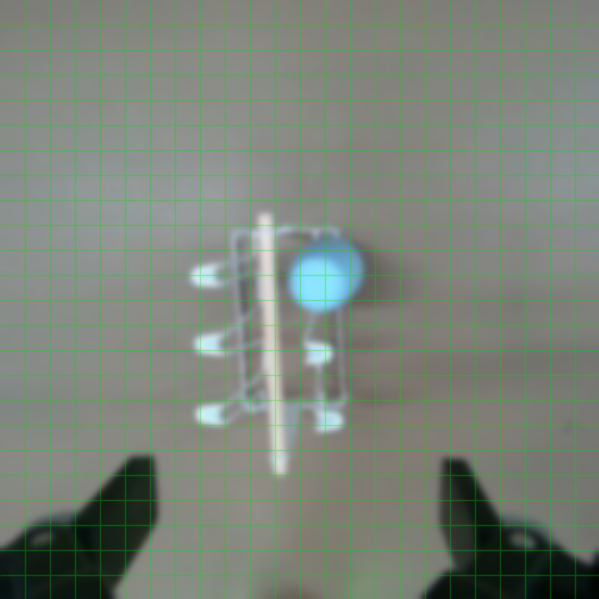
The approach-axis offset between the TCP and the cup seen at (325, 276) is 29.6 cm.
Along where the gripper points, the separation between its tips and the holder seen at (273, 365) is 28.7 cm.
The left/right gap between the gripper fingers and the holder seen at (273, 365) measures 4.1 cm left.
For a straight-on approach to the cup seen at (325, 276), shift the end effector 0.7 cm right and 6.3 cm up.
